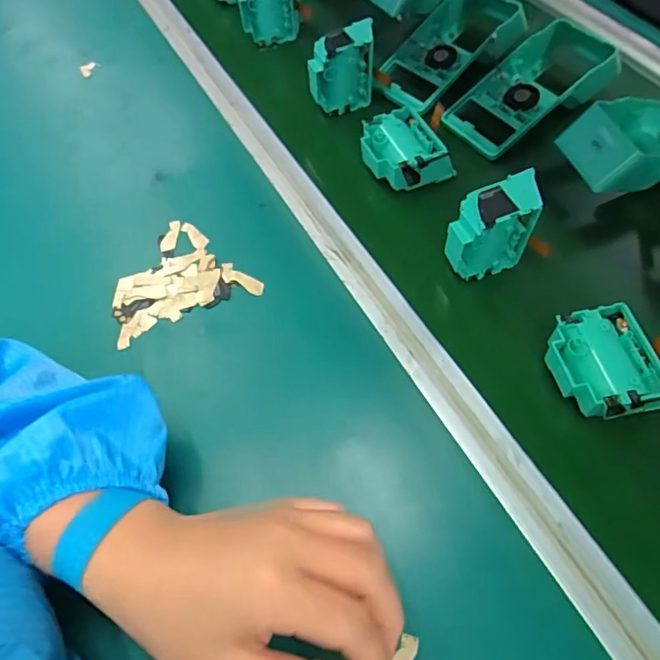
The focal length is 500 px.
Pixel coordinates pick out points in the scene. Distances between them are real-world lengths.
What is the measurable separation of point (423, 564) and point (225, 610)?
163mm

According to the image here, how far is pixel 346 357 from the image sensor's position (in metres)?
0.400

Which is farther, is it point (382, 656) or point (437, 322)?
point (437, 322)

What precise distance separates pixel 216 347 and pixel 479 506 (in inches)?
9.31

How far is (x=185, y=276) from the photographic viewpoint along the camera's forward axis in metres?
0.448

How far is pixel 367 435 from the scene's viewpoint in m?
0.382

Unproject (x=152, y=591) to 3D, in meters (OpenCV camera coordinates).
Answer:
(-0.079, 0.117, 0.224)

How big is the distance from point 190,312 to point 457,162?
0.313 metres

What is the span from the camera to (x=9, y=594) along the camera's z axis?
228 millimetres

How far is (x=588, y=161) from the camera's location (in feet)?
1.505

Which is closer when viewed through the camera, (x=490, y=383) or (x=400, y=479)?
(x=400, y=479)

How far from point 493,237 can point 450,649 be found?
11.38 inches

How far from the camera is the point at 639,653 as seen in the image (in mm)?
291

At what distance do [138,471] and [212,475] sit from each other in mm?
93

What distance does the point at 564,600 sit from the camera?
12.06 inches

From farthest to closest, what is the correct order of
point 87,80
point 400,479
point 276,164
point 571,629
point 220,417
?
point 87,80 > point 276,164 > point 220,417 > point 400,479 > point 571,629

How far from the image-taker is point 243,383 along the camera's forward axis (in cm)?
41.1

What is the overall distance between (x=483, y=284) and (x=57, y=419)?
0.342 metres

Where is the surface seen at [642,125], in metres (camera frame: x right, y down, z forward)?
(0.305, -0.200, 0.489)

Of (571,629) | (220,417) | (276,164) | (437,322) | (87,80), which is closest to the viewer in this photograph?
(571,629)

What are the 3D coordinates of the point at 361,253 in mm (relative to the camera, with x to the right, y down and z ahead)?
(28, -70, 455)

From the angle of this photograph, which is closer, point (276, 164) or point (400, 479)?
point (400, 479)

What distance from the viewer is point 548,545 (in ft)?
1.059
